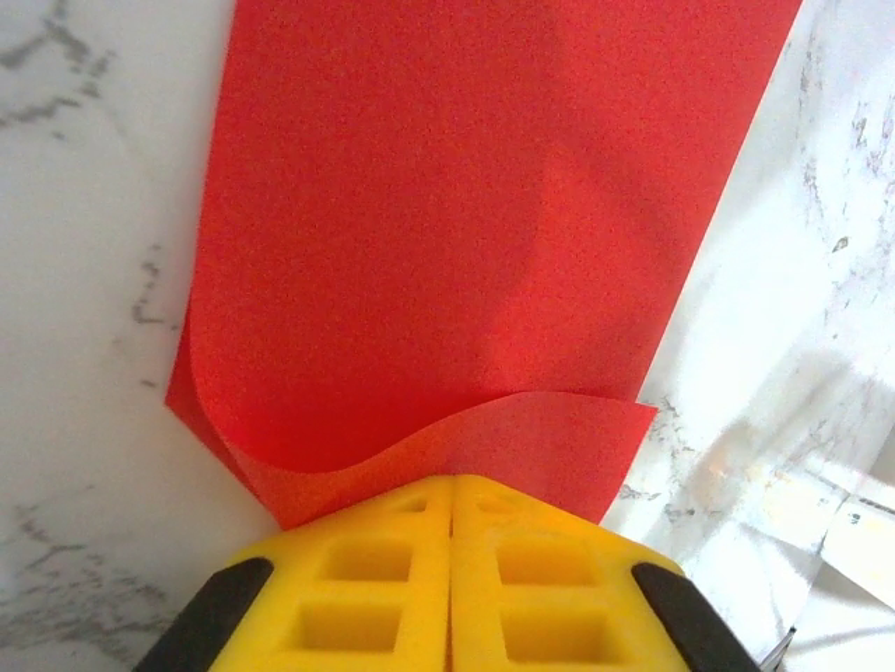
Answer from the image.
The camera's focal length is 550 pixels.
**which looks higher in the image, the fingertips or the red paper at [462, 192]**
the red paper at [462, 192]

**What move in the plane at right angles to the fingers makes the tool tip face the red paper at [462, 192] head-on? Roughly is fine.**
right: 0 inches, up: 2 inches

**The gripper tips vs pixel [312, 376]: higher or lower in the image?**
lower

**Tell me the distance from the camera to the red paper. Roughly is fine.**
roughly 3 inches

